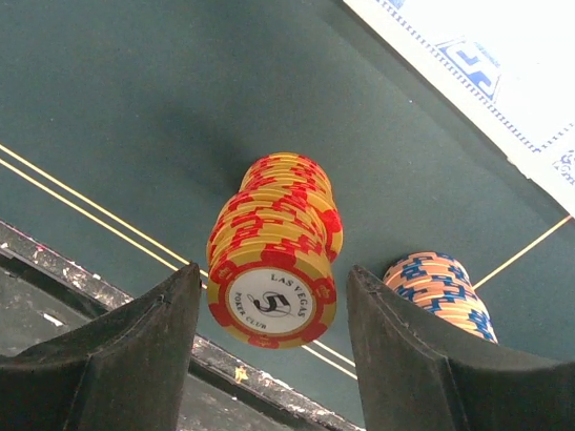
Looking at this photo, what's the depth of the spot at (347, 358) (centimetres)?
22.9
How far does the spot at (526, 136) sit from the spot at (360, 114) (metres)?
0.058
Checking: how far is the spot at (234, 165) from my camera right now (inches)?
7.0
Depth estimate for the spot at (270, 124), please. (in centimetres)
16.7
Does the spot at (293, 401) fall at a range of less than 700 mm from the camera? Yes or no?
Yes
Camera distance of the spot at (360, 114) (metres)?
0.161
